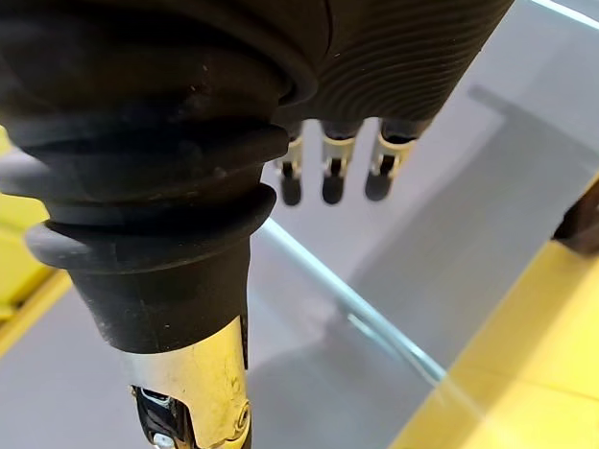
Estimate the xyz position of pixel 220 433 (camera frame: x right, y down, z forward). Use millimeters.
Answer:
(-23, 59, 80)

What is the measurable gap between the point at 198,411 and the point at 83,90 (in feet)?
0.256

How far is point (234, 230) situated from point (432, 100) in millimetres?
75

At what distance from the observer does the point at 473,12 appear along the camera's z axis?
69mm

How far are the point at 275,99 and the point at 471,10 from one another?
5.2 centimetres

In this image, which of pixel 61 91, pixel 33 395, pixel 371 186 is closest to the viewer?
pixel 61 91

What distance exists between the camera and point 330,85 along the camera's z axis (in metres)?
0.072

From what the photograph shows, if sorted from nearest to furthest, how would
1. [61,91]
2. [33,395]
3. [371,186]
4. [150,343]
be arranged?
[61,91], [150,343], [371,186], [33,395]

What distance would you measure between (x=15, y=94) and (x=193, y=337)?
55 millimetres

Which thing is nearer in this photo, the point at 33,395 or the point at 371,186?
the point at 371,186

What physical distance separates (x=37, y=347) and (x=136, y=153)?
109.0 cm

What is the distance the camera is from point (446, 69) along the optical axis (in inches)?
2.95

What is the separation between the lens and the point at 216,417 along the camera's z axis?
0.078 metres

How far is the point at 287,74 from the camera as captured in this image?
6.3 centimetres

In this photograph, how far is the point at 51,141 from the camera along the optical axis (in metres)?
0.048

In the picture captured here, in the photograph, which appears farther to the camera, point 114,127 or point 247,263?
point 247,263

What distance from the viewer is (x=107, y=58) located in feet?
0.131

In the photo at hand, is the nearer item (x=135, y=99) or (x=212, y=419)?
(x=135, y=99)

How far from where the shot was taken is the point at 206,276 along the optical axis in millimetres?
63

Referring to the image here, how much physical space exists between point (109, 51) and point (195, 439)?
0.092 metres

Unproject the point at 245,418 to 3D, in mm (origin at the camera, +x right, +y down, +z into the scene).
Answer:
(-17, 61, 89)

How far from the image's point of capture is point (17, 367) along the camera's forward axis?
0.776 meters

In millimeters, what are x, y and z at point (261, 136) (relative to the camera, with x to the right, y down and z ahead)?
(-8, -18, 61)
